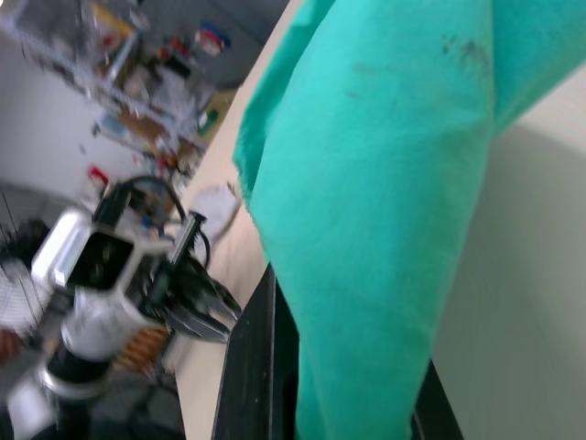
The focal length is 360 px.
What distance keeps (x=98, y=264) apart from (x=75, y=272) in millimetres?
14

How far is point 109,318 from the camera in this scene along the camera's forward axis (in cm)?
31.8

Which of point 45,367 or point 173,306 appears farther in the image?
point 45,367

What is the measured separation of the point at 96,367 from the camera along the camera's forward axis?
35.8cm

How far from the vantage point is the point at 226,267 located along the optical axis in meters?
0.437

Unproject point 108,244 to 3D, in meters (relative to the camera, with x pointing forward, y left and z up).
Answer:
(0.233, 0.120, -0.016)

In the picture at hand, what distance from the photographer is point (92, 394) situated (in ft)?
1.218

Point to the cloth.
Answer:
(385, 229)

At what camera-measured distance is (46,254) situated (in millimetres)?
224

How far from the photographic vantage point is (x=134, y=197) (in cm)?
26.9

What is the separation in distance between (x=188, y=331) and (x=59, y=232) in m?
0.106

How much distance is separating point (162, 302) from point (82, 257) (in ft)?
0.207

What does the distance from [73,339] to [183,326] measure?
0.519 feet

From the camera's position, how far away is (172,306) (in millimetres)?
260

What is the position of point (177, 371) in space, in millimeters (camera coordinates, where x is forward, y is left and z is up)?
(397, 129, -169)

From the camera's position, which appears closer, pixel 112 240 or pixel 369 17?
pixel 369 17

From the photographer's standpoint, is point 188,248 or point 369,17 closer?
point 369,17

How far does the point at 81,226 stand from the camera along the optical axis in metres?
0.221
